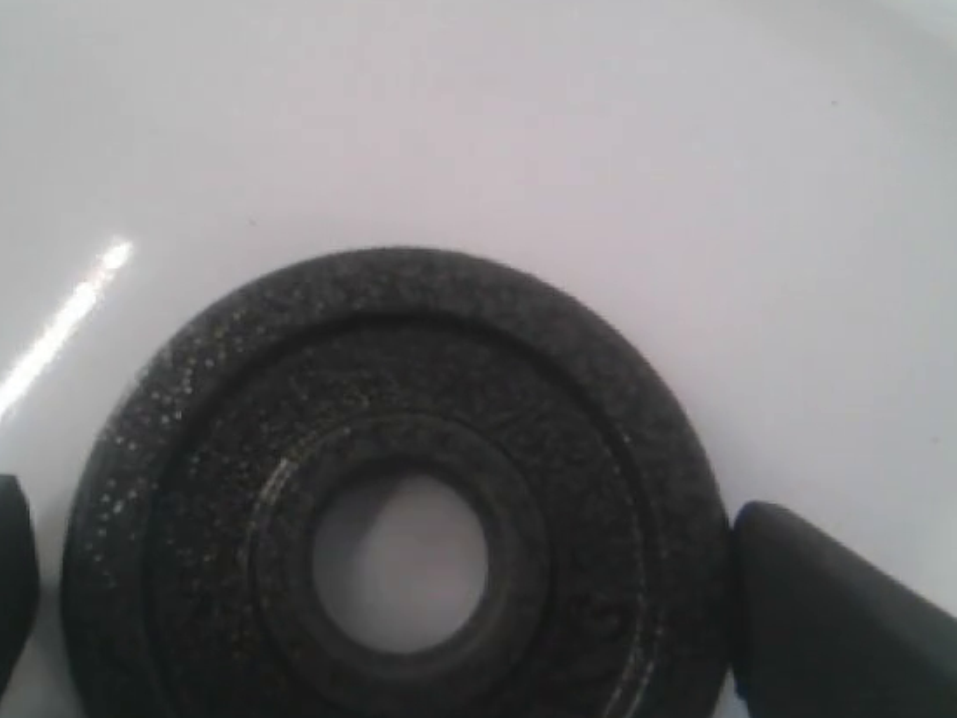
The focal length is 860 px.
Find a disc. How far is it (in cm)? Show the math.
Pixel: (354, 365)
Opposite edges: (68, 537), (724, 537)
Span in the image = 724 - 68 = 656 px
Actual span ~ 7.9 cm
Depth = focal length * actual span / span in the image = 860 * 7.9 / 656 = 10.4 cm
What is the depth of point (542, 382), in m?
0.11
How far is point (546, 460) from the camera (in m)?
0.11
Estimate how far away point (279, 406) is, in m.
0.11
